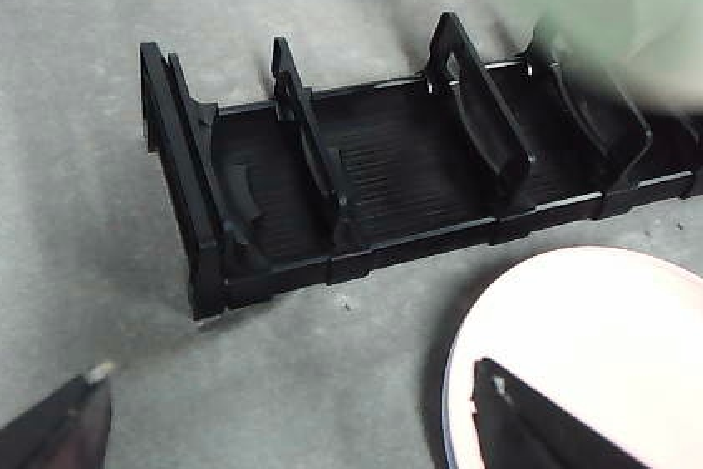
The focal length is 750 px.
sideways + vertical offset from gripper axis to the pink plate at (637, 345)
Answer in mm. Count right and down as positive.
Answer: (185, 145)
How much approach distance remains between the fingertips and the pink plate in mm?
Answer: 254
